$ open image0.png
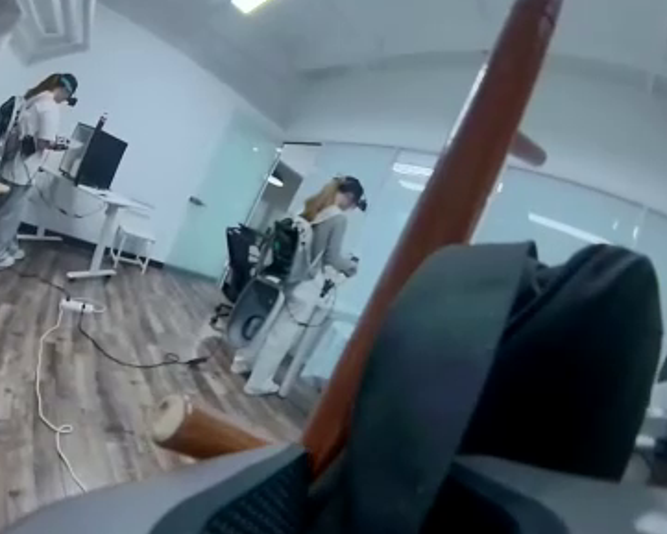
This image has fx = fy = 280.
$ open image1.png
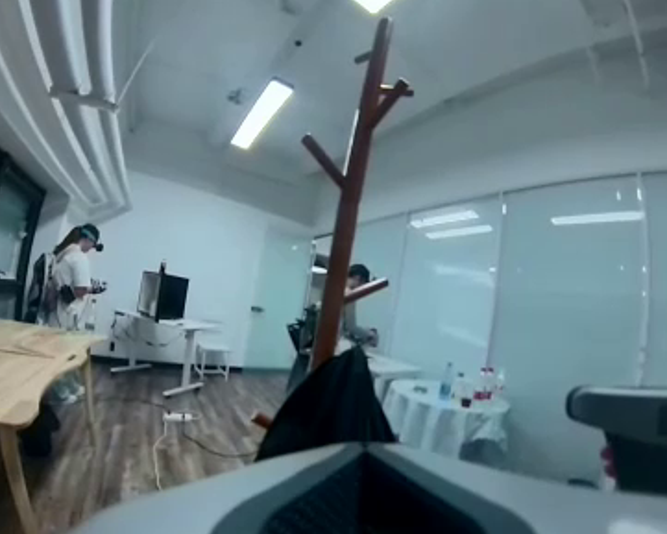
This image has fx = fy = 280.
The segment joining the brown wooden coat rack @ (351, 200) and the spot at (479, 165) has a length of 2.79 m.
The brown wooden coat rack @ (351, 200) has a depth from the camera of 0.43 m.
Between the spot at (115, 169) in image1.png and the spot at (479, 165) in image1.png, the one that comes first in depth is the spot at (115, 169) in image1.png.
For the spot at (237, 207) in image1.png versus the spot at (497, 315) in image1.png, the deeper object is the spot at (237, 207) in image1.png.
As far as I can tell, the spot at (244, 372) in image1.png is 4.10 m from the camera.
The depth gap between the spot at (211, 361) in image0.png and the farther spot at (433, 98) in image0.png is 0.78 m.
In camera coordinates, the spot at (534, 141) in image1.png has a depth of 2.18 m.
